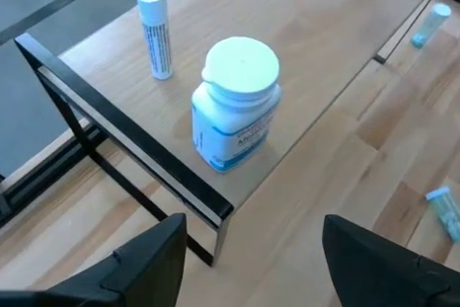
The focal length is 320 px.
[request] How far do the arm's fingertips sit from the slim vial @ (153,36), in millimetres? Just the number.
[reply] 174
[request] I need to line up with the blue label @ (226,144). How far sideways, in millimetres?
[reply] 14 left
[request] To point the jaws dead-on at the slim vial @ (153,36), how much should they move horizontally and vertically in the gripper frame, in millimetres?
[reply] 66 left; 70 up
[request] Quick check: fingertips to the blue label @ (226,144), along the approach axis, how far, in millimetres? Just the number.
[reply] 91
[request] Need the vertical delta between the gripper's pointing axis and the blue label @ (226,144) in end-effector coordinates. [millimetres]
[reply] 6 up
